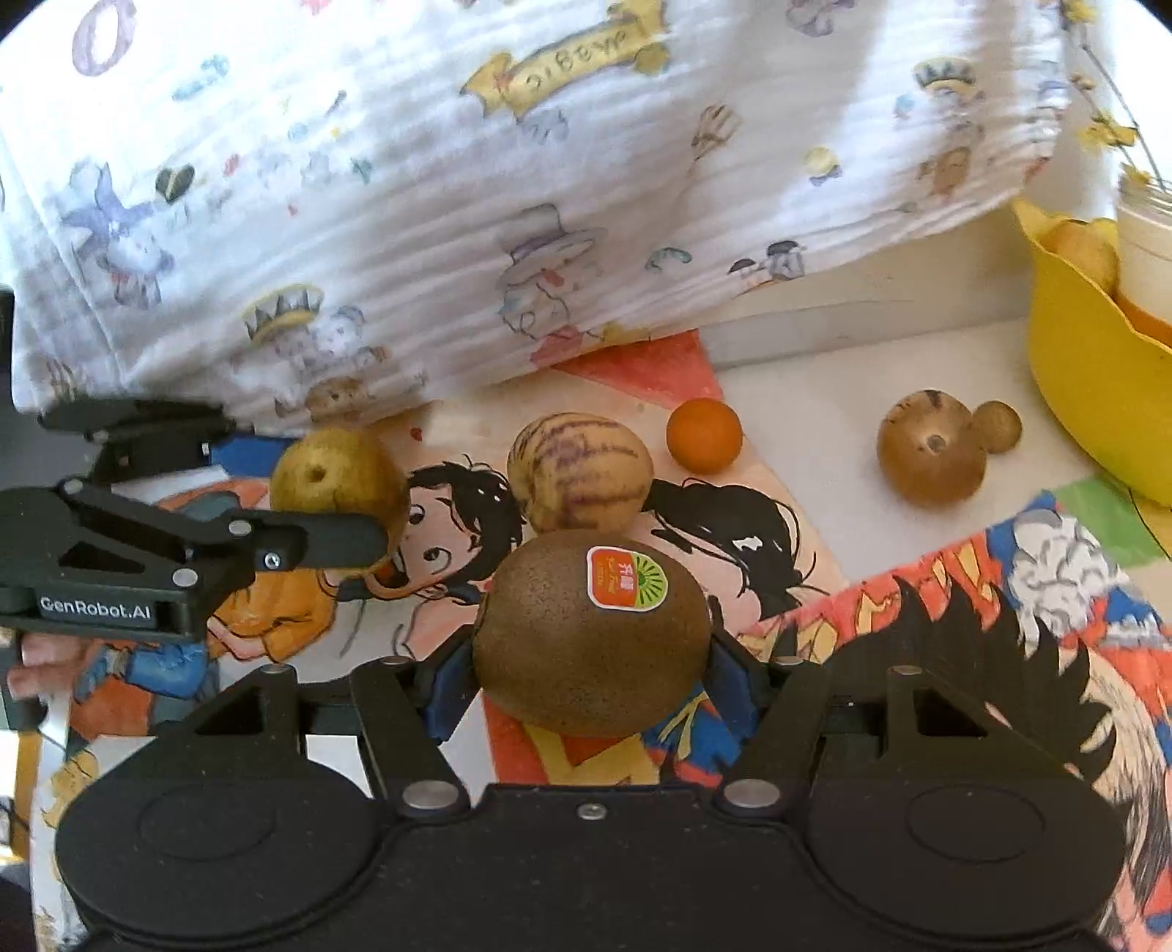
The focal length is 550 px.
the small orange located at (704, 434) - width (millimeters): 33
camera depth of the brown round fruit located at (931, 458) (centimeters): 19
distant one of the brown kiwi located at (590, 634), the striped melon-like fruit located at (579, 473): striped melon-like fruit
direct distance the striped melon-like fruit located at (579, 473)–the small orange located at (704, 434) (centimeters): 6
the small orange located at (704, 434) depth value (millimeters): 225
